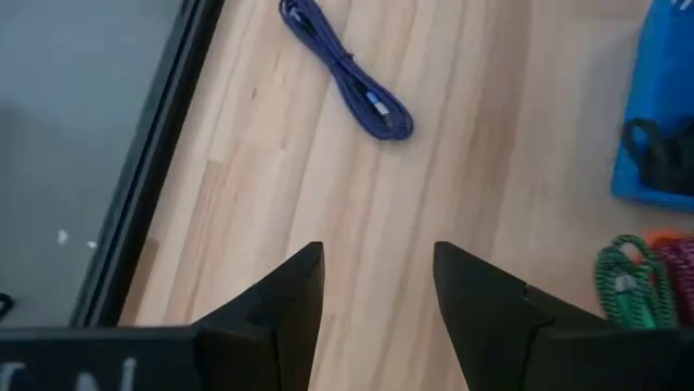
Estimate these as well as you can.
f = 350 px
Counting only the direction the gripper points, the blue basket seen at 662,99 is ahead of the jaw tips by 7.8 cm.
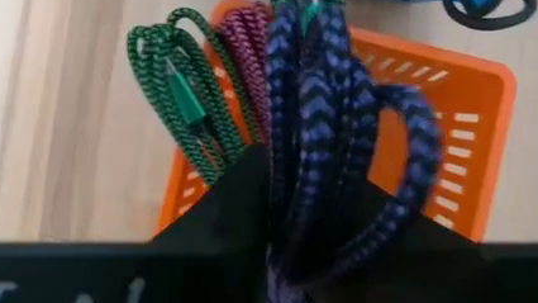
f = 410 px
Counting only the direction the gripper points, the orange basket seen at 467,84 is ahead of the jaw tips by 5.1 cm.
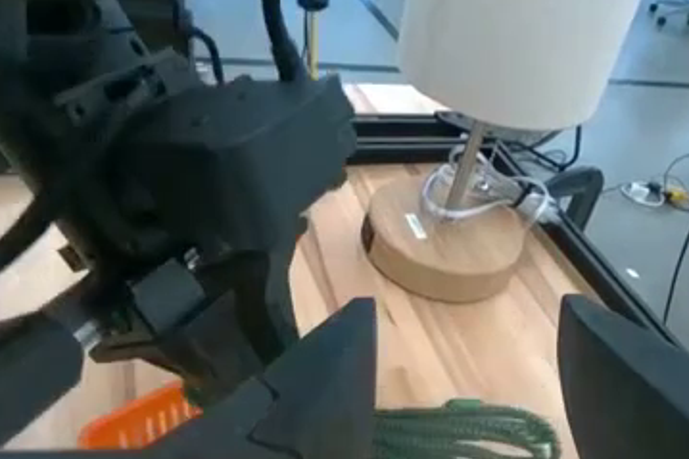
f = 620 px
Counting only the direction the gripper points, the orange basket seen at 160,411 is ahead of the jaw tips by 18.6 cm.
